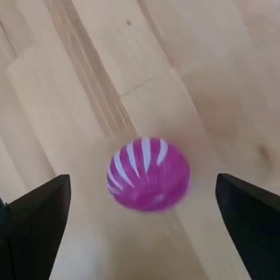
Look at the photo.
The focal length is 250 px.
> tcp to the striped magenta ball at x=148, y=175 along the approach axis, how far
32 mm
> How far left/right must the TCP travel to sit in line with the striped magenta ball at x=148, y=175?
right by 7 mm
